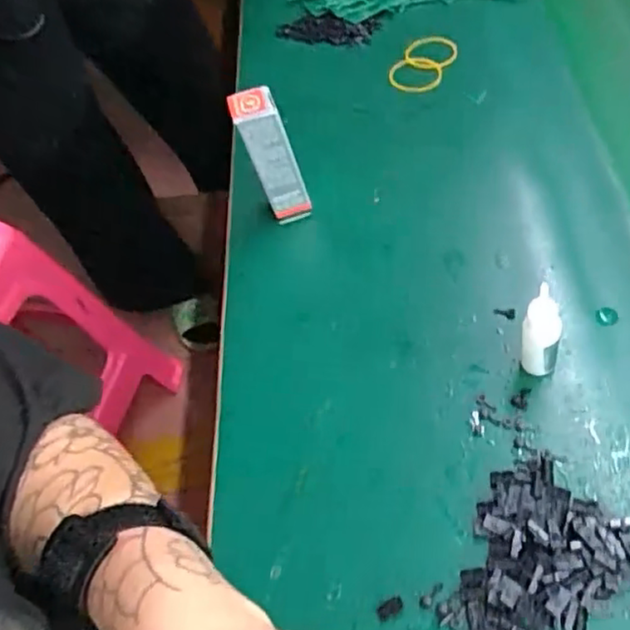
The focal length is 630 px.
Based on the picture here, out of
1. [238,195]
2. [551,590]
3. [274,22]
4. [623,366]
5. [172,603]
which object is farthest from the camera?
[274,22]

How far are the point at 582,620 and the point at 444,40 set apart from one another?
0.508 m

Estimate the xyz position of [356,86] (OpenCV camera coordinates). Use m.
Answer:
(0.047, -0.209, 0.596)

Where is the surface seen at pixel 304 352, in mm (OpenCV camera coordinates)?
(-1, 27, 428)

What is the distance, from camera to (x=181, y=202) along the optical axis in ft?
4.131

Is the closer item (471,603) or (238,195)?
(471,603)

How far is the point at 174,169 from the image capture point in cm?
127.4

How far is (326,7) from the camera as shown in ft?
2.141

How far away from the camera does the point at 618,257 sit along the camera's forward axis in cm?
40.0

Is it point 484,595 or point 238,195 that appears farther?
point 238,195

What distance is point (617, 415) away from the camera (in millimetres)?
340

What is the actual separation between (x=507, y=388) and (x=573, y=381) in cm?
4.1

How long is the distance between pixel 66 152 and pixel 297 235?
68.3cm

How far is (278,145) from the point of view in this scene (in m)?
0.439

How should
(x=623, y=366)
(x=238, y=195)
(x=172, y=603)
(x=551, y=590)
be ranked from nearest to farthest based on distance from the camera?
(x=172, y=603) < (x=551, y=590) < (x=623, y=366) < (x=238, y=195)

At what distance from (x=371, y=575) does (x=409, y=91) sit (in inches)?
16.26

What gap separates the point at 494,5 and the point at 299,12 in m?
0.196

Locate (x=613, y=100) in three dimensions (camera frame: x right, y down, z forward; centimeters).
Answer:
(27.6, -19.5, 53.9)

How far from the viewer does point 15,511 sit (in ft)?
1.061

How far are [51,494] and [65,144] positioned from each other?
82.1 cm

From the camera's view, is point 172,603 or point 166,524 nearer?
point 172,603

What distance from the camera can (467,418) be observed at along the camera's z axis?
1.196ft

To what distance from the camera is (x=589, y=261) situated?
0.404 metres
